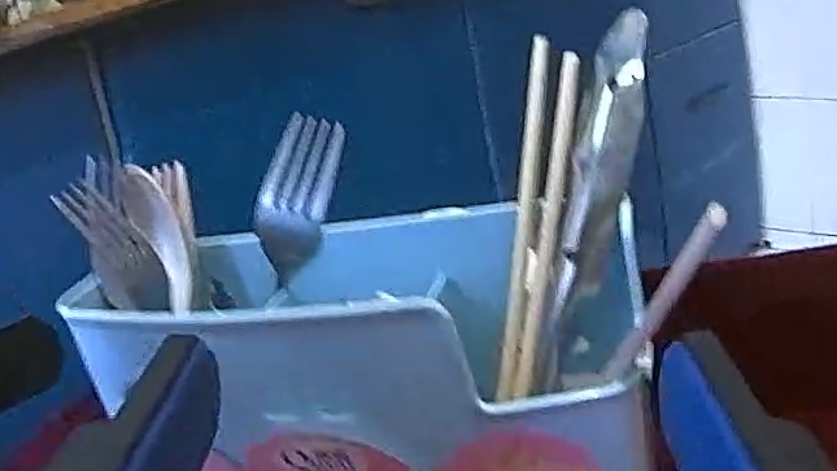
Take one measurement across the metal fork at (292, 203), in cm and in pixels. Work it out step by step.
Real span: about 5.8 cm
Edges: (275, 273), (314, 118)
Span in the image = sqrt((314 - 275)^2 + (273 - 118)^2) = 160 px
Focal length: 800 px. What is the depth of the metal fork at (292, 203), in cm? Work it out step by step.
Distance = focal length * real span / span in the image = 800 * 5.8 / 160 = 29.0 cm
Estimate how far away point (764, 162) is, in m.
1.621
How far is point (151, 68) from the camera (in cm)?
73.2
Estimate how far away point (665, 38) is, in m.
1.333
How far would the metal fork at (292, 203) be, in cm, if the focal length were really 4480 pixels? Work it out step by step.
Distance = focal length * real span / span in the image = 4480 * 5.8 / 160 = 162.4 cm
